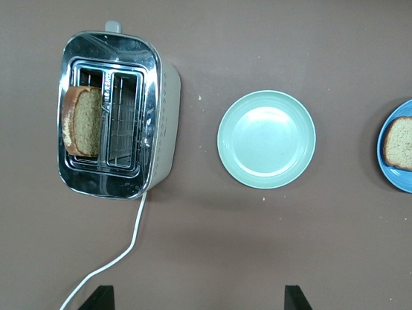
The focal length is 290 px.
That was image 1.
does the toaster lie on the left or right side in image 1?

left

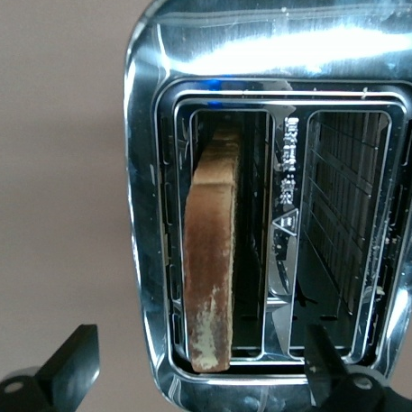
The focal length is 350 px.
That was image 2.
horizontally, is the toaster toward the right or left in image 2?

right

